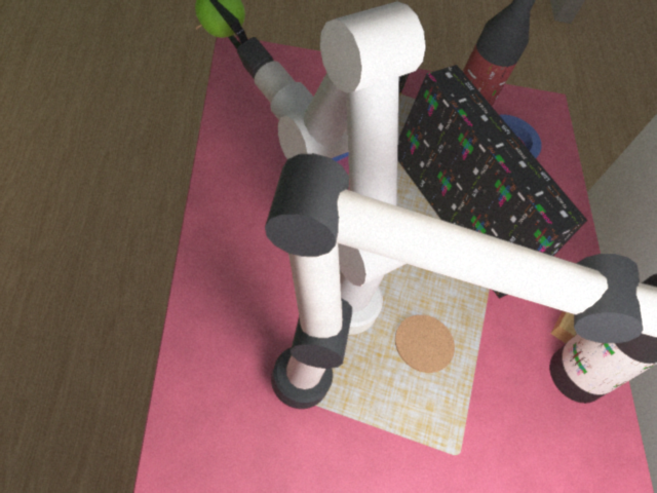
Operator: Could you estimate how far the box at pixel (x=481, y=168) is from the camera? Roughly is fine.
Robot: 94 cm
Operator: Could you estimate how far point (x=14, y=305) is from the camera? Roughly is fine.
Robot: 159 cm
Operator: Could you estimate how far the coaster at pixel (x=424, y=343) is from the camera? Roughly is fine.
Robot: 95 cm
Operator: Could you estimate how far point (x=478, y=133) is from the camera? Roughly is fine.
Robot: 93 cm
Operator: Could you estimate how far point (x=522, y=338) is from the camera? Roughly is fine.
Robot: 99 cm
Operator: Could you estimate how far point (x=510, y=238) is from the camera? Roughly is fine.
Robot: 94 cm
Operator: I'd like to know the distance between the coaster at pixel (x=424, y=343) and the box at pixel (x=481, y=168). Roughly is fine.
Robot: 26 cm
